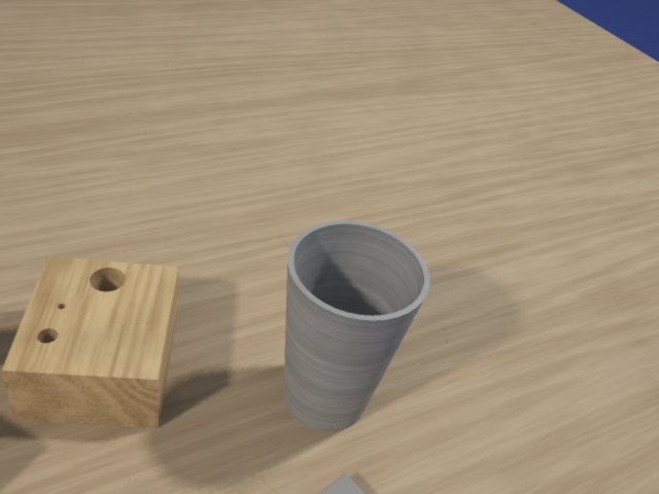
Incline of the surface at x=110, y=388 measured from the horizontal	90°
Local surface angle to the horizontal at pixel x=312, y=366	84°
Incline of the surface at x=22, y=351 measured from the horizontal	0°
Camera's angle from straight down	50°
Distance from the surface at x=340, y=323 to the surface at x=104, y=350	5.1 inches
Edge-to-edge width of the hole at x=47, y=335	0.4 inches
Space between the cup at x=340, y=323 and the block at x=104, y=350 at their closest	2.6 inches
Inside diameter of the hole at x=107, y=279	0.8 inches
